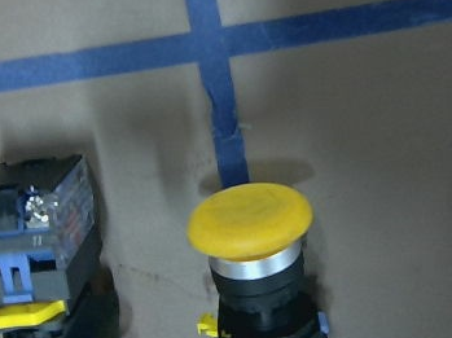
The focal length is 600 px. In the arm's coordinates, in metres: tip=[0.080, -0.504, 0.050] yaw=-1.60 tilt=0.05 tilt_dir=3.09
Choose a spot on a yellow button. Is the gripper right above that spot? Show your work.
Yellow button: at (248, 223)
Where the gripper would land: (292, 274)
Offset right in the picture ≈ -0.013 m
Offset up in the picture ≈ 0.016 m
Picture right, in the arm's axes = (cos(yaw), sin(yaw)) = (cos(-1.60), sin(-1.60)) = (-0.029, -1.000)
Picture up, in the arm's axes = (-sin(yaw), cos(yaw)) = (1.000, -0.029)
Move = offset right · picture right + offset up · picture up = -0.013 · (-0.029, -1.000) + 0.016 · (1.000, -0.029) = (0.016, 0.013) m
Target = tip + move = (0.080, -0.504) + (0.016, 0.013) = (0.096, -0.491) m
Length of the move = √(0.016² + 0.013²) = 0.021 m
Lined up (within 0.02 m)? 0.021 ≥ 0.02, so no
